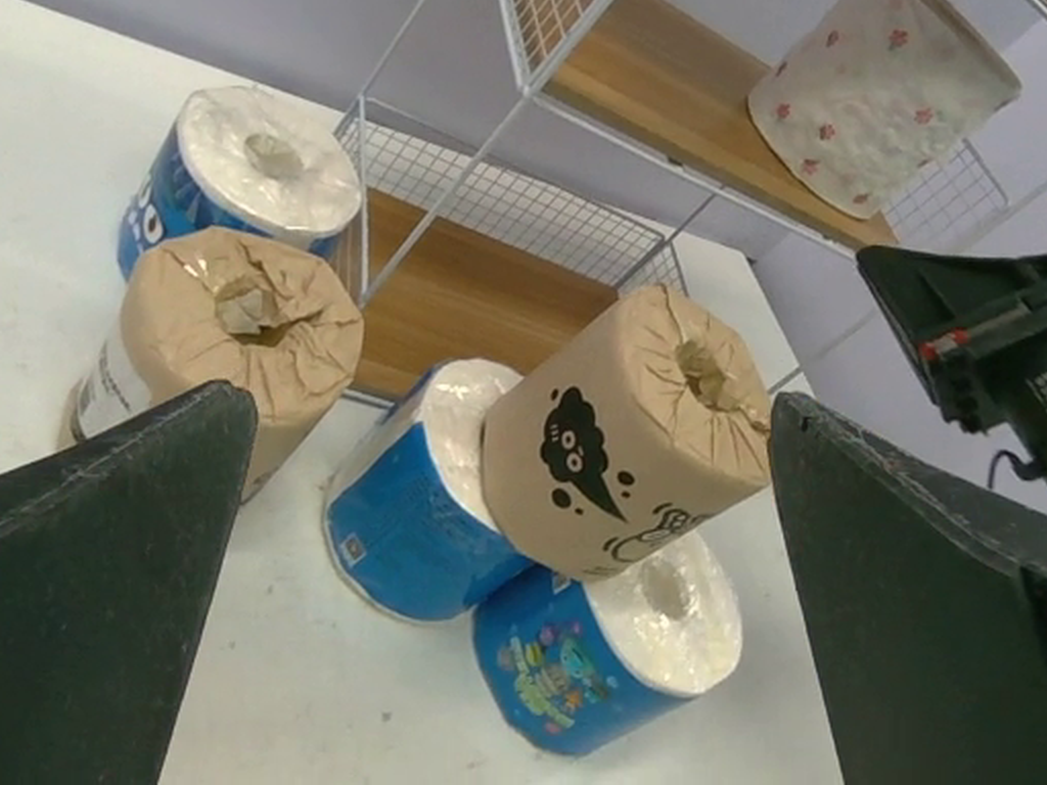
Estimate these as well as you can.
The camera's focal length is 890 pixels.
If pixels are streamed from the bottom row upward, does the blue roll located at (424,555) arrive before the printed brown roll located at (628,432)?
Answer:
yes
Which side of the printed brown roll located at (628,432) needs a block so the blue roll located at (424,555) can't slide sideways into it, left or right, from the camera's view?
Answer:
left
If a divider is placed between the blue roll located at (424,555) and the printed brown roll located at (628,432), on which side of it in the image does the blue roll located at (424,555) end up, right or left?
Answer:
left
